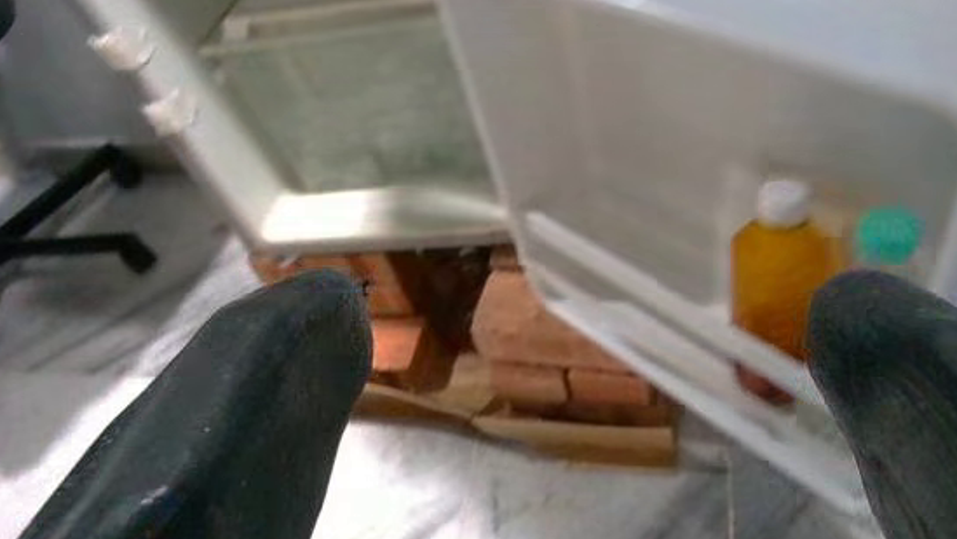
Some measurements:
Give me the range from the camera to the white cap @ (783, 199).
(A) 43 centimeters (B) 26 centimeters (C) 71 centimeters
(A) 43 centimeters
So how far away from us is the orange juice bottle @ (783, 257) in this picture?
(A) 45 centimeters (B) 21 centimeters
(A) 45 centimeters
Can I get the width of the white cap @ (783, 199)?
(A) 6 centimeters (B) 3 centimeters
(B) 3 centimeters
